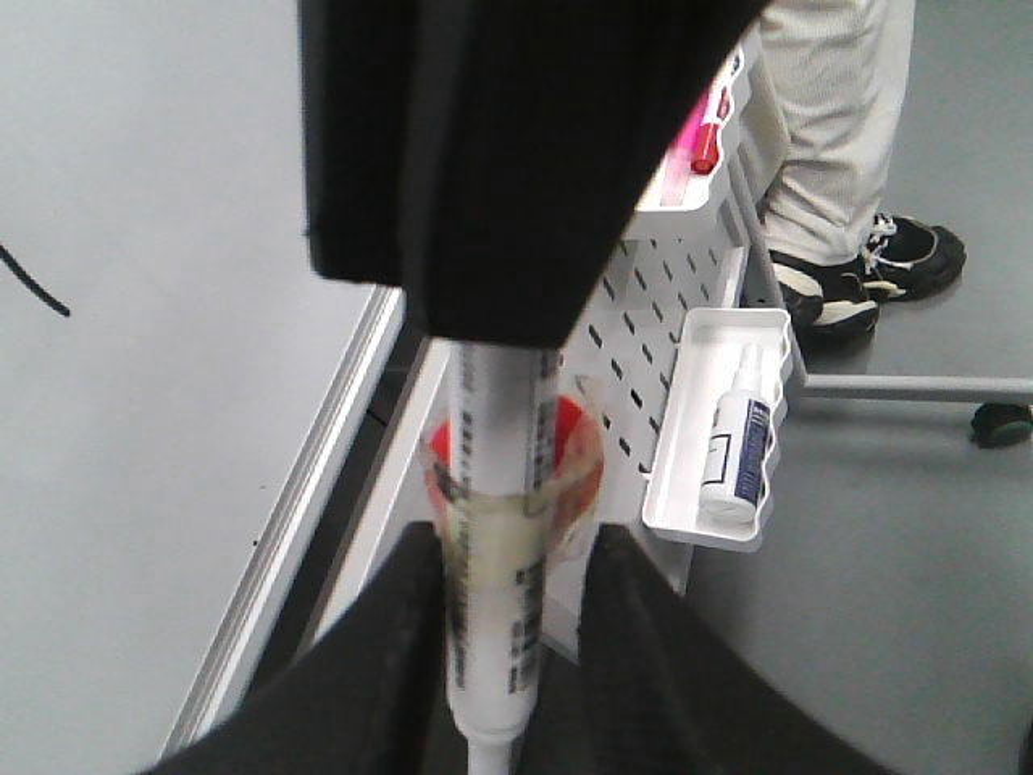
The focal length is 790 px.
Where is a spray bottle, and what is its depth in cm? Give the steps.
Position in the image: (735, 444)
Opposite edges: (713, 429), (769, 436)
Size in the image = √((769 - 713)² + (436 - 429)²) = 56 px
Actual size ≈ 4.0 cm
Distance from the camera = focal length × actual size / size in the image = 790 × 4.0 / 56 = 56.4 cm
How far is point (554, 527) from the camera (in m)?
0.113
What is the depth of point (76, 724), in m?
0.225
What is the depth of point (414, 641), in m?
0.085
